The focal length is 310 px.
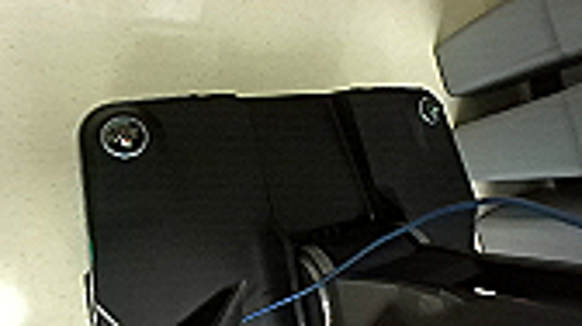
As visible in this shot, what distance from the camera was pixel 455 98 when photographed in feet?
3.679

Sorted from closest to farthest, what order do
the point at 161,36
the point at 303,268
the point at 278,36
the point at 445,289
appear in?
the point at 445,289 < the point at 303,268 < the point at 161,36 < the point at 278,36

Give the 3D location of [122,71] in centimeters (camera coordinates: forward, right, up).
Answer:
(70.0, -37.5, 20.6)

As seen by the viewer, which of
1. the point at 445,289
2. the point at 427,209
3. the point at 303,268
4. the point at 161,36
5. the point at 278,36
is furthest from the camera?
the point at 278,36

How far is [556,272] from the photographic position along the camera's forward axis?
0.248 metres

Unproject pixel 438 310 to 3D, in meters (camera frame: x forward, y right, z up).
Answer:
(0.218, 0.103, -0.103)

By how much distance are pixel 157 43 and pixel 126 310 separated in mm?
594

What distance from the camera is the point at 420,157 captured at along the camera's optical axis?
58.8cm

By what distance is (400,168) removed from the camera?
0.560 meters

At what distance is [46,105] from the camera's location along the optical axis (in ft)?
2.092

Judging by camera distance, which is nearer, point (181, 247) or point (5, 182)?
point (181, 247)

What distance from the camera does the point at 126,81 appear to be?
2.297 feet

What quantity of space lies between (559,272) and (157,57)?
0.790m

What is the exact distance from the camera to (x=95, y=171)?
15.69 inches

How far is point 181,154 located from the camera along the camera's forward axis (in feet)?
1.441

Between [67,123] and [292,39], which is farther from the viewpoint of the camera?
[292,39]

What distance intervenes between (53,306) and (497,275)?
0.718m

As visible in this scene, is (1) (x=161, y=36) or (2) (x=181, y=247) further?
(1) (x=161, y=36)

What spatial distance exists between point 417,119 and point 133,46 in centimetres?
64.1

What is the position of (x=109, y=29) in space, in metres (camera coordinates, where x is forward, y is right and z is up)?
(0.704, -0.408, 0.300)

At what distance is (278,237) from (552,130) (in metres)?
0.824

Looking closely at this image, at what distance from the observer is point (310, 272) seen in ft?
1.226

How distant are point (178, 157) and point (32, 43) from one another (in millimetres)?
493
